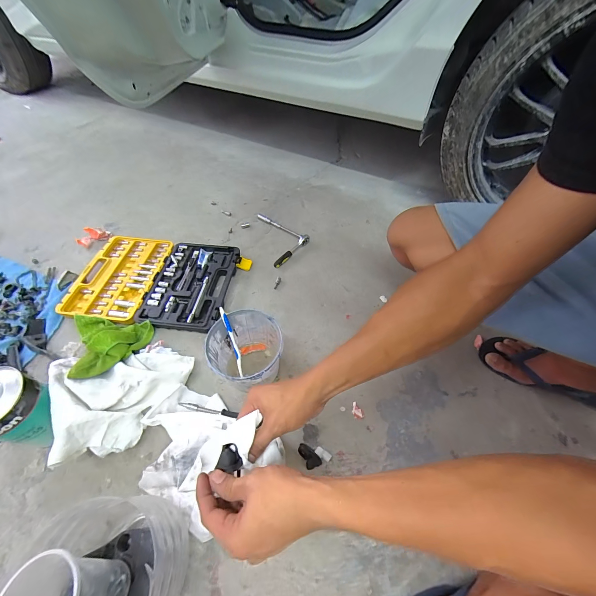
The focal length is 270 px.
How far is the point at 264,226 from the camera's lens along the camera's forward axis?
88.8cm

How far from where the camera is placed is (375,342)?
34.3cm

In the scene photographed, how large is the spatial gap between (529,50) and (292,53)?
1.972 ft

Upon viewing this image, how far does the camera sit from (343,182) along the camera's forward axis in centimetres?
104.2

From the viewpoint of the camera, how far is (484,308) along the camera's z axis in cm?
32.2

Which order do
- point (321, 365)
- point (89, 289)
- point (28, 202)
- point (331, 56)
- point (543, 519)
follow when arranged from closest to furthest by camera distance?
point (543, 519)
point (321, 365)
point (89, 289)
point (331, 56)
point (28, 202)

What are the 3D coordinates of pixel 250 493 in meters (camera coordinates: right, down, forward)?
(-0.047, 0.191, 0.267)

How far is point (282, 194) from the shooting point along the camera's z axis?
100.1cm

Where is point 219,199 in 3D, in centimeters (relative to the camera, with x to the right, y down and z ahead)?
(-27.5, -34.6, 95.9)

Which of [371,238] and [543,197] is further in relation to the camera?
[371,238]

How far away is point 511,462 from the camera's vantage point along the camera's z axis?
0.238 meters

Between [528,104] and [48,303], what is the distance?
1.251m

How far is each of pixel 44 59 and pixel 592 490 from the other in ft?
7.792

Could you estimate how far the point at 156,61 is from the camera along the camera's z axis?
523mm

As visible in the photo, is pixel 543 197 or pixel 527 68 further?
pixel 527 68

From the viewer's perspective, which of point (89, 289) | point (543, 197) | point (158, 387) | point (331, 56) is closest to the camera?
point (543, 197)

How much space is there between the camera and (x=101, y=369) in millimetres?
535

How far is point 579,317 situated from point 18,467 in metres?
0.912

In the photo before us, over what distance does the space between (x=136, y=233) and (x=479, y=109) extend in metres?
1.004

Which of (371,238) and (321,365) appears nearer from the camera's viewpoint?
(321,365)

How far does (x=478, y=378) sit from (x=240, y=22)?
108.9 centimetres

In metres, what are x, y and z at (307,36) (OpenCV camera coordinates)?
(0.027, -0.768, 0.800)

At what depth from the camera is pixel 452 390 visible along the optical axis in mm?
569
